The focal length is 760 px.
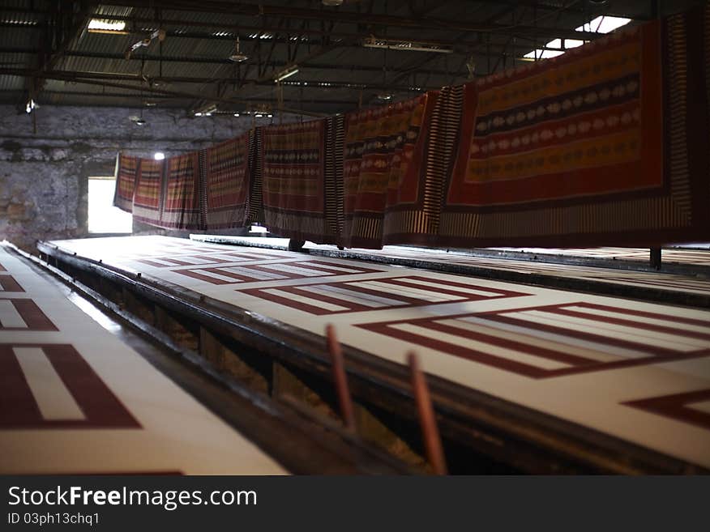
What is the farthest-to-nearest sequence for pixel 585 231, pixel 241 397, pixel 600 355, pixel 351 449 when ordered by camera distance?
pixel 585 231 > pixel 600 355 > pixel 241 397 > pixel 351 449

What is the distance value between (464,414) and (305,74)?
1732cm

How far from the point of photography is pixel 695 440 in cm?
167

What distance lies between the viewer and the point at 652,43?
3075mm

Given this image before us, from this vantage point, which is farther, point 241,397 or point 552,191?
point 552,191

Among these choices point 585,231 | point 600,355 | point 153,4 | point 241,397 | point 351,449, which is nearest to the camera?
point 351,449

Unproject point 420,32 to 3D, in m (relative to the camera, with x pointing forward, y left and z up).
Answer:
(15.62, -1.35, 4.82)

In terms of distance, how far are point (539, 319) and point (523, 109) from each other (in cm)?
110

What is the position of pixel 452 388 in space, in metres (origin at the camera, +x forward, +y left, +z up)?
(2.08, -0.27, -0.34)

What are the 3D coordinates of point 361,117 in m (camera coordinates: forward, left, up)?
(5.30, -0.05, 1.04)

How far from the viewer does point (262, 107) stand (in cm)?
1599

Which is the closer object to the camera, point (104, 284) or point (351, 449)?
point (351, 449)

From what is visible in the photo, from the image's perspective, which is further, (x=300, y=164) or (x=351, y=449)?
(x=300, y=164)

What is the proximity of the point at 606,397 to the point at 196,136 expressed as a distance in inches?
853

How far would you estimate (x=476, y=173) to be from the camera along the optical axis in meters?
4.13

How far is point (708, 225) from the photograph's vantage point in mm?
2889

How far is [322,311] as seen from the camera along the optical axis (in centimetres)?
376

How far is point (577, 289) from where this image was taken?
4.56 meters

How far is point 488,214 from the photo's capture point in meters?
4.05

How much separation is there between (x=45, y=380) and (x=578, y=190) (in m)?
2.40

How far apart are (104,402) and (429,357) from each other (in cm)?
107

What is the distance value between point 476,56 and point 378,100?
507cm

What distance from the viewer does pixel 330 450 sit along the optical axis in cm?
169
